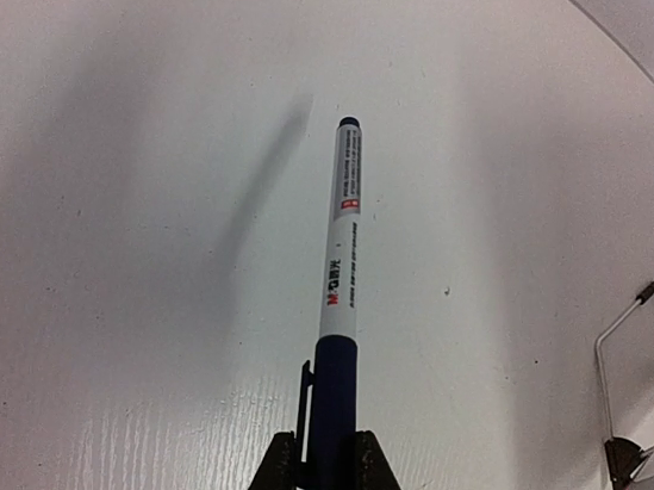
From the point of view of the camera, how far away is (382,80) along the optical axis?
23.7 centimetres

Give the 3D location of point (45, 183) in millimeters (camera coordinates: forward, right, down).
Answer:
(160, -134, -29)

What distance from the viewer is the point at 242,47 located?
0.676 feet

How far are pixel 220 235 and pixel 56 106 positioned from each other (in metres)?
0.110

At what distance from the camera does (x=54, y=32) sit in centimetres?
16.7

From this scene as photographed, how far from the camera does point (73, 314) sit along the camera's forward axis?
159 mm

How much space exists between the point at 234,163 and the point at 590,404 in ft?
1.083

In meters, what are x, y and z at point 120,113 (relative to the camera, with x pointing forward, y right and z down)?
(0.178, -0.103, -0.065)

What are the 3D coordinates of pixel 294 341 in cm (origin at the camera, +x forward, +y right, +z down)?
(19.6, -1.6, 4.7)

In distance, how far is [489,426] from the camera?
0.232 meters

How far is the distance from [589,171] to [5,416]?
45.1 centimetres

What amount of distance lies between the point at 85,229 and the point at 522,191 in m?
0.276

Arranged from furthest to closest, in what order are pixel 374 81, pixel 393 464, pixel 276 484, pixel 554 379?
pixel 554 379 → pixel 374 81 → pixel 393 464 → pixel 276 484

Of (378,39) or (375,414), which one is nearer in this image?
(375,414)

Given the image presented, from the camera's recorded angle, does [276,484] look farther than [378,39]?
No

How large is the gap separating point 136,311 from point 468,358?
0.619ft

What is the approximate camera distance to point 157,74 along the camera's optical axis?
0.187 metres

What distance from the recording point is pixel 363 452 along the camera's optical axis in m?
0.078

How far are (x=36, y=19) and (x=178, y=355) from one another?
201 millimetres

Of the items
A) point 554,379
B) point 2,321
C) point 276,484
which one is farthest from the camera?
point 554,379

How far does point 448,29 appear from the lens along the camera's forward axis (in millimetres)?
268

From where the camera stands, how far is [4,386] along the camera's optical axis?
141 millimetres

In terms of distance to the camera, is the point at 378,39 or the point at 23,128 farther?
the point at 378,39
